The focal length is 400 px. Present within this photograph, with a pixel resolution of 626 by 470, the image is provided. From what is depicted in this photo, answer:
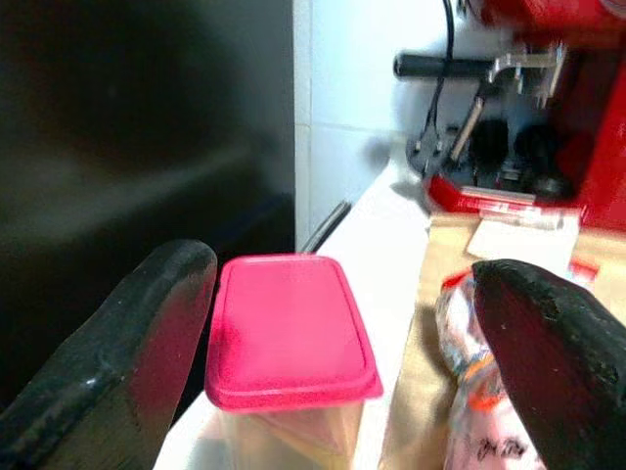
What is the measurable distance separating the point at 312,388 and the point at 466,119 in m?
0.317

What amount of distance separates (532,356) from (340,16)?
0.583 m

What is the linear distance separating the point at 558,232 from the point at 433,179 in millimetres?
132

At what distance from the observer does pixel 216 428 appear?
7.19 inches

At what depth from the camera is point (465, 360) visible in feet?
0.595

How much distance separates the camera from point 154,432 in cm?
6.7

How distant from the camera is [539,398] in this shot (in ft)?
0.242

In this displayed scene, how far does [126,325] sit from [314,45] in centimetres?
60.1

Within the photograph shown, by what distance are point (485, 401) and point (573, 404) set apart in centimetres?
10.1

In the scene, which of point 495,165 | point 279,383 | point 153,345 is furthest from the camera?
point 495,165

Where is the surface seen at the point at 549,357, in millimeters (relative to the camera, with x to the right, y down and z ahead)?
(42, 23, 69)

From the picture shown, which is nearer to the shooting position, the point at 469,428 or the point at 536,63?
the point at 469,428

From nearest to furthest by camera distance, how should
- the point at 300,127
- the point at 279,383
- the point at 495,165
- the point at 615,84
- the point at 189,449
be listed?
the point at 279,383 → the point at 189,449 → the point at 615,84 → the point at 495,165 → the point at 300,127

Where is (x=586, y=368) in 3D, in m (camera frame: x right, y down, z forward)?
(0.043, 0.021, 0.061)

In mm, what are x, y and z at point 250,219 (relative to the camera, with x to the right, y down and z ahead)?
(-77, -14, 494)

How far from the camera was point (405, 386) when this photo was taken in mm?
208

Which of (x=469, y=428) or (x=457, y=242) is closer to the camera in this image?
(x=469, y=428)

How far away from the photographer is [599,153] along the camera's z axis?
321mm

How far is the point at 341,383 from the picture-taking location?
0.425ft

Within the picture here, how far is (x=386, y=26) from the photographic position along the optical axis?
53.8 centimetres

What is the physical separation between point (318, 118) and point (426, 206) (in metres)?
0.267

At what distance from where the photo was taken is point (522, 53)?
354 millimetres

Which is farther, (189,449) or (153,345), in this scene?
(189,449)
